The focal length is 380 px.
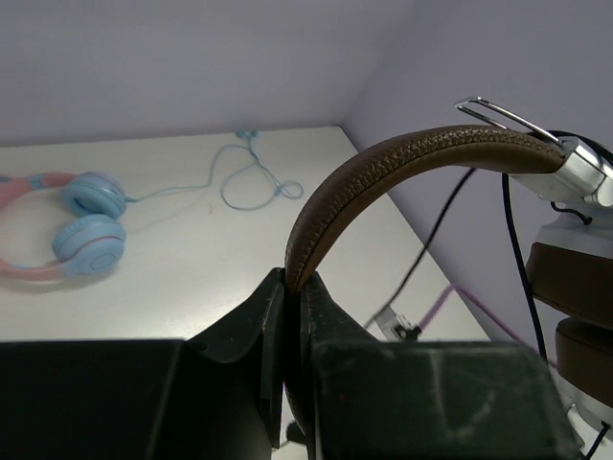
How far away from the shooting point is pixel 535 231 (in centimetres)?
69.6

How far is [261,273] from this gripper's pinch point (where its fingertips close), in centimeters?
51.2

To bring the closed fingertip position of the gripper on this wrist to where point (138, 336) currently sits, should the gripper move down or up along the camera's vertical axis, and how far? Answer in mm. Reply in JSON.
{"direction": "down", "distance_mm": 124}

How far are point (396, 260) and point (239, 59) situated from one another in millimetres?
505

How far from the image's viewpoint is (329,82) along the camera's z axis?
2.818ft

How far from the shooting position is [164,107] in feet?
2.246

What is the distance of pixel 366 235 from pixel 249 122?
36.0cm

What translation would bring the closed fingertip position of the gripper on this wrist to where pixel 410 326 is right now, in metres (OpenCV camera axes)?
(0.111, 0.078, 0.241)

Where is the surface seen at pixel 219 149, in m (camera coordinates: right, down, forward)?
(-0.186, -0.179, 0.778)

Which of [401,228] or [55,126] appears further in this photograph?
[401,228]

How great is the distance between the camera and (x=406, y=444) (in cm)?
2.8

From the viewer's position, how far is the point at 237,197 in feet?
2.380

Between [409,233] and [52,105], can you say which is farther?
[409,233]

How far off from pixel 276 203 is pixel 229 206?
0.328 ft

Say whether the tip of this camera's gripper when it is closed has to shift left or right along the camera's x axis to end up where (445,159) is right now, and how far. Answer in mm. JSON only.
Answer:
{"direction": "right", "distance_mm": 48}

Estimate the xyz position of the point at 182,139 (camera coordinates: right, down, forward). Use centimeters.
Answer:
(-25.5, -19.3, 75.0)

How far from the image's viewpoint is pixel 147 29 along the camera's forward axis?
0.553 m

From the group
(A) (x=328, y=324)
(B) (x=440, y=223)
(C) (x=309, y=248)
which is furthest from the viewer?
(B) (x=440, y=223)

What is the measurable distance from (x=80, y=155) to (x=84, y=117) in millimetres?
64

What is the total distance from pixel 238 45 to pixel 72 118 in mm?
304

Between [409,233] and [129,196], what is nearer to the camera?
[129,196]

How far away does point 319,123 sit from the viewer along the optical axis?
970mm

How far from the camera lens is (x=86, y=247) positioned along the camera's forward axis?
483 millimetres

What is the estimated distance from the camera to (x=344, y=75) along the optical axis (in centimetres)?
86.2

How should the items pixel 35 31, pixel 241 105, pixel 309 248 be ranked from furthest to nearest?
pixel 241 105 > pixel 35 31 > pixel 309 248

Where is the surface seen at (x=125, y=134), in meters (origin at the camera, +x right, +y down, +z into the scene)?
(-0.341, -0.187, 0.691)

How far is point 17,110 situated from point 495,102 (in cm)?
80.4
